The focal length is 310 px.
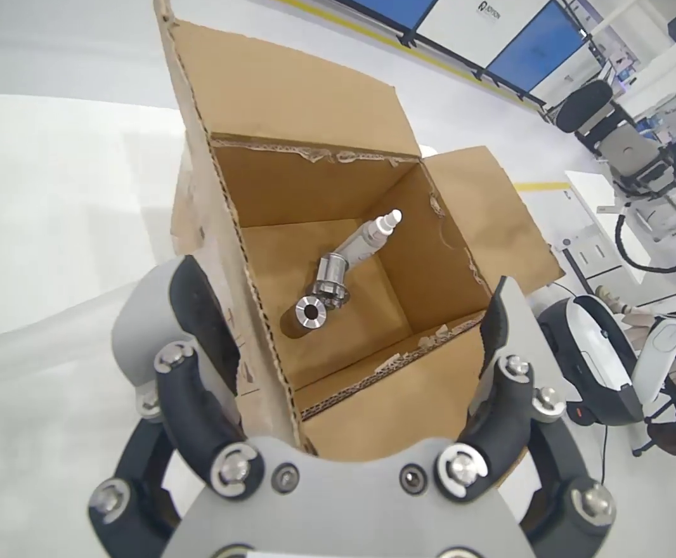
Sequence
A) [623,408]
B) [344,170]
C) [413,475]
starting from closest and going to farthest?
[413,475] → [344,170] → [623,408]

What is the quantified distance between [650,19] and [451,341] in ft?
22.003

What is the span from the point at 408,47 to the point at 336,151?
10.168 feet

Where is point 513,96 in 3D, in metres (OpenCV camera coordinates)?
(2.320, -2.428, 3.731)

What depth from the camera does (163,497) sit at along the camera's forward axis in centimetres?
7.6

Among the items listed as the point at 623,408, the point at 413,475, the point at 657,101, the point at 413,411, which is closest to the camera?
the point at 413,475

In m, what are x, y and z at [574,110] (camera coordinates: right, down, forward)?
(0.253, -0.180, 0.294)

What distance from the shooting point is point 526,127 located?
11.597 ft

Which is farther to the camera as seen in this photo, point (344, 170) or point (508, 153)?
point (508, 153)

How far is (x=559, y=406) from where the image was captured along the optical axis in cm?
7.5

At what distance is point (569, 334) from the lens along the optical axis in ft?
5.058

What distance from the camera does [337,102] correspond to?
34.3cm

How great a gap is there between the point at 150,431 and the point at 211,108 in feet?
0.831

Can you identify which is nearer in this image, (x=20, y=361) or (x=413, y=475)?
(x=413, y=475)

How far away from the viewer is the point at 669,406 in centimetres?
185.1

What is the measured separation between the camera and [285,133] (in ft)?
0.939

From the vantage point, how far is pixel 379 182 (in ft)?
1.393

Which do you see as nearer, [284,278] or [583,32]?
[284,278]

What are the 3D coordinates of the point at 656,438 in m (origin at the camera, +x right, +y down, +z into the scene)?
(2.121, 1.079, 1.802)

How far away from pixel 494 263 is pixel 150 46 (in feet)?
5.432

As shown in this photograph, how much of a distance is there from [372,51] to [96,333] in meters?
2.712

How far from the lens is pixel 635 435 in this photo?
1.983 meters

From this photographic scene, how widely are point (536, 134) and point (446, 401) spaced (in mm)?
4618
